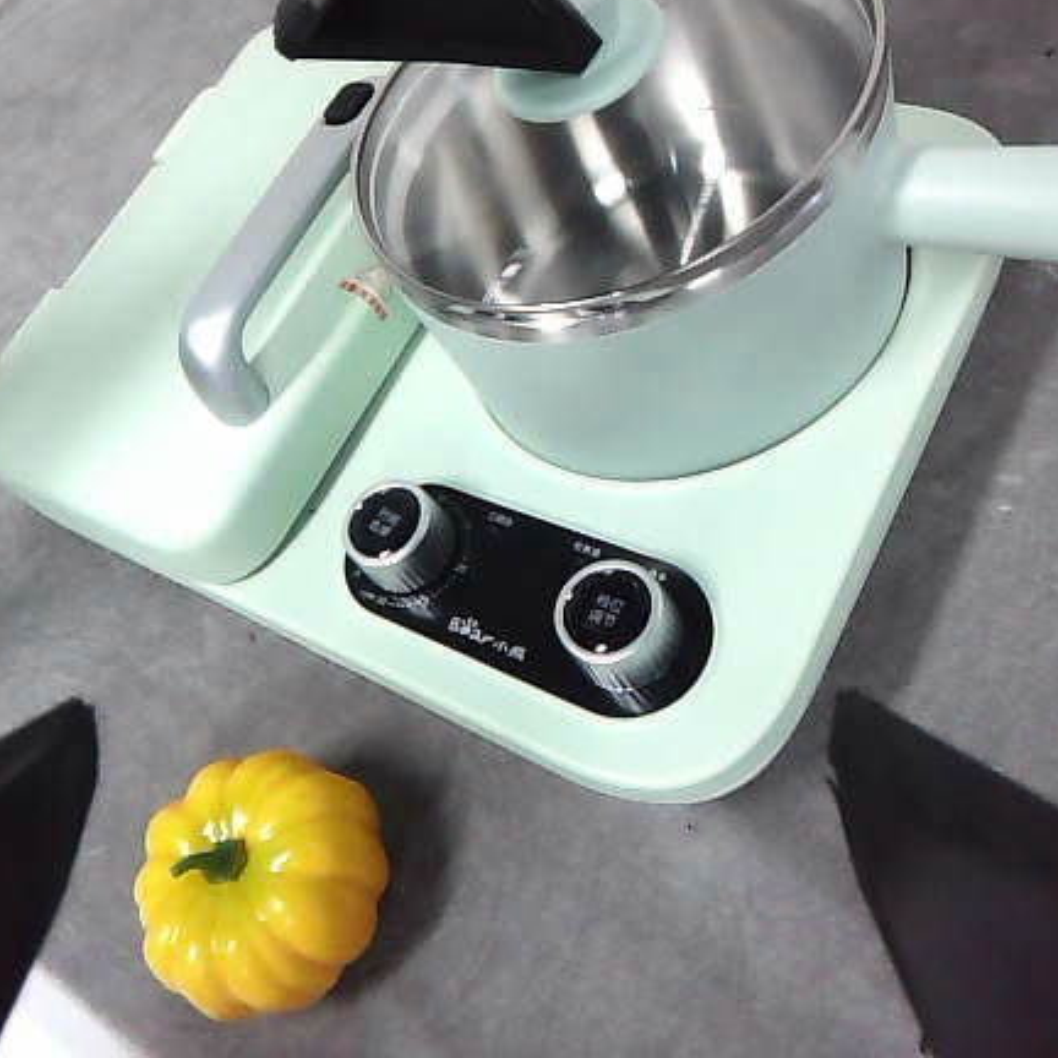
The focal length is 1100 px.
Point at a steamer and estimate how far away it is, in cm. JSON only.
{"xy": [691, 351], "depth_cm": 29.8}
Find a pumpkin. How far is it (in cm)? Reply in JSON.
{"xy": [265, 882], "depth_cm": 34.0}
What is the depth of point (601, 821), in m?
0.36
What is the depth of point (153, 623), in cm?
48.3
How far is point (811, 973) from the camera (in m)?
0.32
